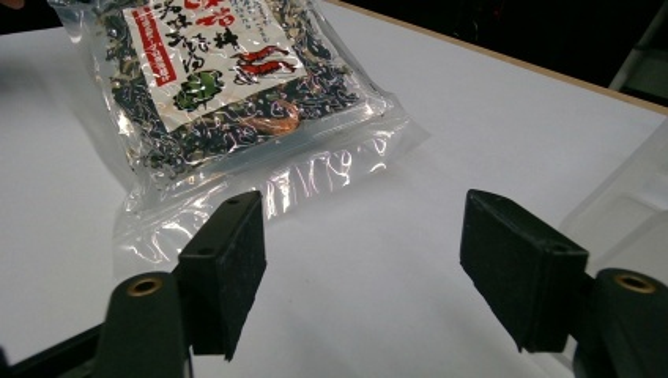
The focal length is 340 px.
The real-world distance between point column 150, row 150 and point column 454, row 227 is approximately 0.193 metres.
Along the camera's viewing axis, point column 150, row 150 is 0.215 metres out.
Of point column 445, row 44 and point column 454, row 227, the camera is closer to point column 454, row 227.
